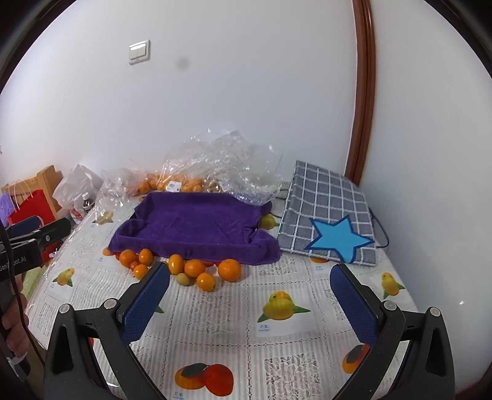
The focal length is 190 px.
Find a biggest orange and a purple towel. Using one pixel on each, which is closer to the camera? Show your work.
Biggest orange: pixel (229, 268), depth ≈ 32.3 cm
Purple towel: pixel (207, 227), depth ≈ 45.6 cm
Comparison: 32.3 < 45.6
Closer to the camera: biggest orange
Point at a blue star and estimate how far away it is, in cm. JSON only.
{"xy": [339, 236], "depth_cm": 40.5}
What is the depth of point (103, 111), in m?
0.522
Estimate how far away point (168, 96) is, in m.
0.533
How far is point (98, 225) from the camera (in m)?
0.436
